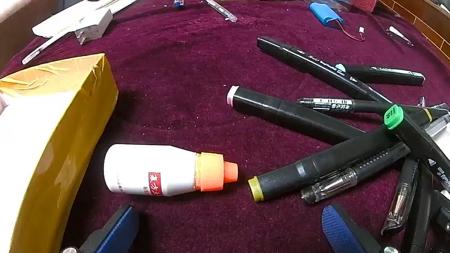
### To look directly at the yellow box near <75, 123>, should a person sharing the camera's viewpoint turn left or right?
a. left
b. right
a. left

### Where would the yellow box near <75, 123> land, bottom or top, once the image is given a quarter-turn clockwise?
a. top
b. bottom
a. top

